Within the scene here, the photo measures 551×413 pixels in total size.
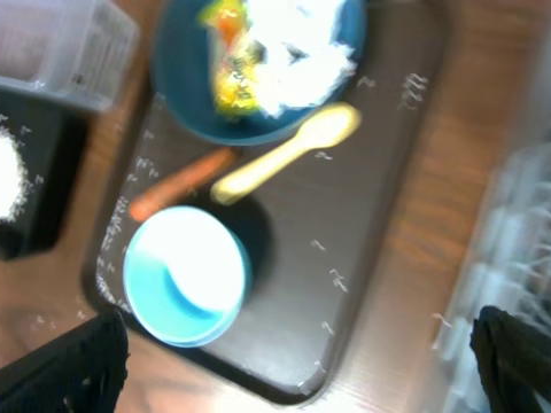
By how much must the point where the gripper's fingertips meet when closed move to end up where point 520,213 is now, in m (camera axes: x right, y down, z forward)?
(0.157, -0.029, 0.142)

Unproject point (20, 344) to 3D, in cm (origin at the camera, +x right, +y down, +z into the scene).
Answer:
(-30.6, 16.6, 45.8)

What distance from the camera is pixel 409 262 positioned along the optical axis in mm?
320

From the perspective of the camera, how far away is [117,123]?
17.25 inches

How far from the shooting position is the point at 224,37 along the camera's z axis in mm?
373

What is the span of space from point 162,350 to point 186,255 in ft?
0.344

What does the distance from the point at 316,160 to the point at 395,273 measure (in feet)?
0.415

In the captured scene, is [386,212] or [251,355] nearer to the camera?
[386,212]

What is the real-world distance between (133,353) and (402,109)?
1.213 ft

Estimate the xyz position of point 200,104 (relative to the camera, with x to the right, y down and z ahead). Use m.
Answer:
(-0.075, -0.102, 0.378)

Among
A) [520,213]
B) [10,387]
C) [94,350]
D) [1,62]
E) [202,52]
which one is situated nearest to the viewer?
[10,387]

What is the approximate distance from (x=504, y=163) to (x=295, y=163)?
18.2 centimetres

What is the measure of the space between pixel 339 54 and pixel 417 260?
0.186 meters

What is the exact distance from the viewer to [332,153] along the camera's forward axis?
1.144 ft

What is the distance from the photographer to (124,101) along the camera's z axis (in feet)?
1.430

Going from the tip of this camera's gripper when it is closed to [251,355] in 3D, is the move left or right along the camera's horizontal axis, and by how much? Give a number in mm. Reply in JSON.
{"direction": "left", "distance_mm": 26}

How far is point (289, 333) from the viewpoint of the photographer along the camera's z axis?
348 millimetres

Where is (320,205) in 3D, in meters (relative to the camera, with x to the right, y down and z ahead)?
(0.043, -0.001, 0.348)

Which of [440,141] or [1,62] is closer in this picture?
[440,141]

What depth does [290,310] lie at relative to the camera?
350 millimetres

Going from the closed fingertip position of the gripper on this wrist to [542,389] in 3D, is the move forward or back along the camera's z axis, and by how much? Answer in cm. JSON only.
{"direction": "back", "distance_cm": 3.3}

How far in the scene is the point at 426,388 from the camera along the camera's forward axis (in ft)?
1.004

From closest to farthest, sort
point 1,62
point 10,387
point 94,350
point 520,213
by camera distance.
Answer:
1. point 10,387
2. point 94,350
3. point 520,213
4. point 1,62

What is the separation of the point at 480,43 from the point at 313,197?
0.200m

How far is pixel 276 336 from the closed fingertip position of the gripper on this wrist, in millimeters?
272

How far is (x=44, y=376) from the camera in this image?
70 millimetres
